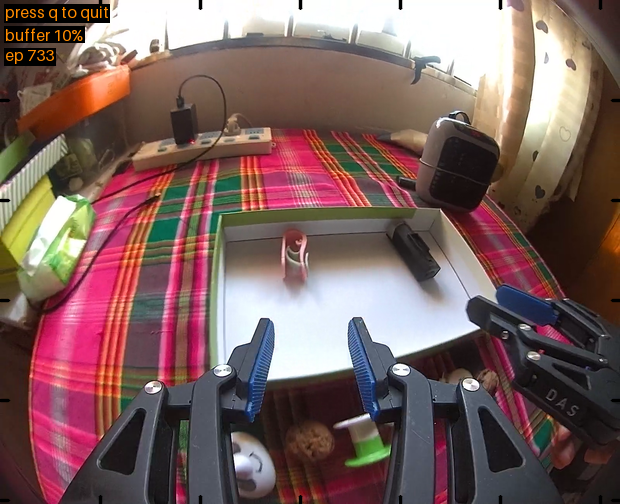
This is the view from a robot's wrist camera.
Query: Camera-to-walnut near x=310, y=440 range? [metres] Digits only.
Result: 0.107
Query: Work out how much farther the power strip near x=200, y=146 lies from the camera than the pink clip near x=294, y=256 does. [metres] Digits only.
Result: 0.123
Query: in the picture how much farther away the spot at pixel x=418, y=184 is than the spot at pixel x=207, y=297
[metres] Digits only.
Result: 0.122
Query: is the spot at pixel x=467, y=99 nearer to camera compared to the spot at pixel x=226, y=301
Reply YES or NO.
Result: NO
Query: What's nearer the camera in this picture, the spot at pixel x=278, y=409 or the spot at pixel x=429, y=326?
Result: spot at pixel x=278, y=409
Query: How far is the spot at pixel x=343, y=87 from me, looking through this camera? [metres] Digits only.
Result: 0.425
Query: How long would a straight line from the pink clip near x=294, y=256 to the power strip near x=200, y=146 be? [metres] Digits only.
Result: 0.278
